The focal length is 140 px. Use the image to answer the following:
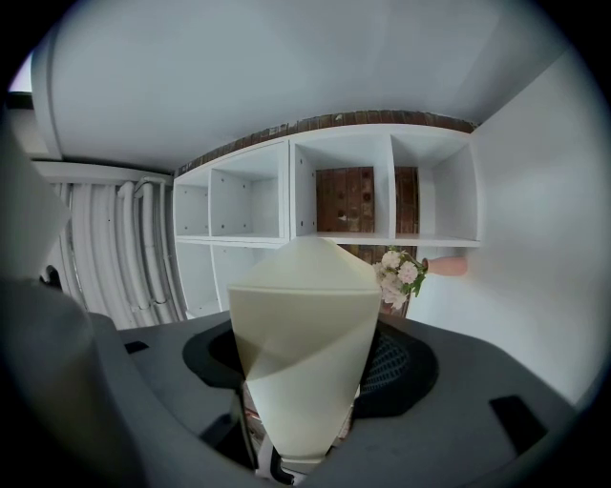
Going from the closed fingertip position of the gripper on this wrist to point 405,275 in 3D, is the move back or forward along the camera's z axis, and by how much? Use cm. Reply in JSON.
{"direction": "forward", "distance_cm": 15.3}

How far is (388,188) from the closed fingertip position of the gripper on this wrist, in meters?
0.338

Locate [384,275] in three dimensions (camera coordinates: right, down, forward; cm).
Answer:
(18.5, 8.6, 31.5)

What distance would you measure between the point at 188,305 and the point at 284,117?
1157mm

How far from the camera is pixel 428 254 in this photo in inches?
18.27

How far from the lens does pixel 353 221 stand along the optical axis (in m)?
0.629

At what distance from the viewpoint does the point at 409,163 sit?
16.63 inches

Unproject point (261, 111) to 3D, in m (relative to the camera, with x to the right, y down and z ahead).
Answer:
(-0.230, -0.650, 0.564)

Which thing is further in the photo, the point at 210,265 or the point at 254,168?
the point at 210,265

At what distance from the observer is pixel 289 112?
0.596 m

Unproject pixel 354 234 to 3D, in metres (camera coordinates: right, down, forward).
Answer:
(0.138, -0.015, 0.404)

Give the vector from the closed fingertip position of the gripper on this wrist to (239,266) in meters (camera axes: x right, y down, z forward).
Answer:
(-0.305, 0.069, 0.518)

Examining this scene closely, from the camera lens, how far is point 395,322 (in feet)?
0.197

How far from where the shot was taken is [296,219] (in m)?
0.381

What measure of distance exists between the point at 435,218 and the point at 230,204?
0.830 metres

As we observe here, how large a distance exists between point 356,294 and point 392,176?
0.343 metres

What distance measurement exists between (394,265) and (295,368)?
31.0 cm

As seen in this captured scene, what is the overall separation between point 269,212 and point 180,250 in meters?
0.516

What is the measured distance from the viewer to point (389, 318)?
0.212 ft

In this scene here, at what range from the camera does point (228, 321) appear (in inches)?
2.39

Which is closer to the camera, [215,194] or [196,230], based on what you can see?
[215,194]

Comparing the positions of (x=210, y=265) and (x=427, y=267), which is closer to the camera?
(x=427, y=267)

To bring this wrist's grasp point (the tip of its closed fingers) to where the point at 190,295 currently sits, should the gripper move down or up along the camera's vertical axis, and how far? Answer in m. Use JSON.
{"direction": "down", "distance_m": 0.260}

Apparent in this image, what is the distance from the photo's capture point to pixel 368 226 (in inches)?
24.12

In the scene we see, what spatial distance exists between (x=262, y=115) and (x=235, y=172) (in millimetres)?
384

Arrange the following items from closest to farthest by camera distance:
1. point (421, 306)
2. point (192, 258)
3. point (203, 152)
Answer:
point (421, 306) → point (192, 258) → point (203, 152)

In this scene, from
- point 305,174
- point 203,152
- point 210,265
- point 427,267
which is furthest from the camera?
point 203,152
